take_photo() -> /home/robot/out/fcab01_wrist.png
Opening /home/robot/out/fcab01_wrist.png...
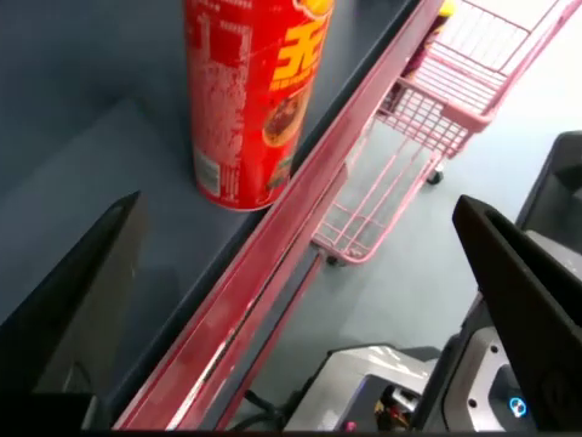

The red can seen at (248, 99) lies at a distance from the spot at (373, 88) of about 20.2 cm.
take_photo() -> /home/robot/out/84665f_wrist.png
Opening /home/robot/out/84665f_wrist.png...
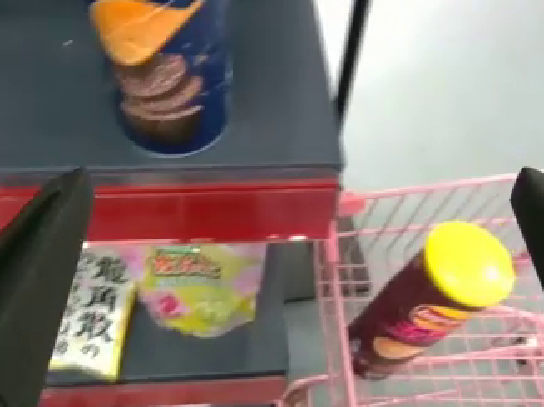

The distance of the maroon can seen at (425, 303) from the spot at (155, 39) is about 29.3 cm.
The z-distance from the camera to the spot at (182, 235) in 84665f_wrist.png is 30.8 cm.
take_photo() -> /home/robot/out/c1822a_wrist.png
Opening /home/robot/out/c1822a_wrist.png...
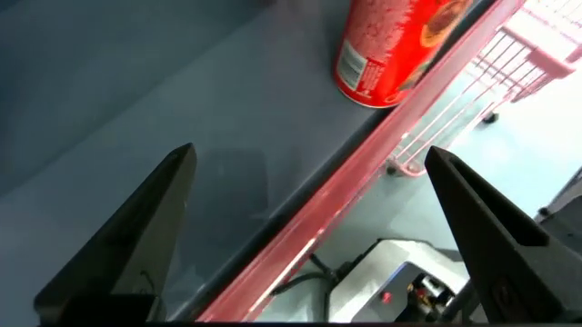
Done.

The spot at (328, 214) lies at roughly 21.2 cm from the camera.
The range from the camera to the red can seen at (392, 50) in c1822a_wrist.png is 17.7 cm.
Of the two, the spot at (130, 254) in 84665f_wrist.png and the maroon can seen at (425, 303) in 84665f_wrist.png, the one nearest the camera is the maroon can seen at (425, 303) in 84665f_wrist.png.
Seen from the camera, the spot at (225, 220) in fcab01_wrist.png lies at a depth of 25.1 cm.
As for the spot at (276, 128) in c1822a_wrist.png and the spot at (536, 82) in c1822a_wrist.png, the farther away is the spot at (536, 82) in c1822a_wrist.png.
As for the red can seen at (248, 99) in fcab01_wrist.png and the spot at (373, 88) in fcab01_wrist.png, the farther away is the spot at (373, 88) in fcab01_wrist.png.
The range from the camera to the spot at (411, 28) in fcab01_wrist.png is 39.9 cm.
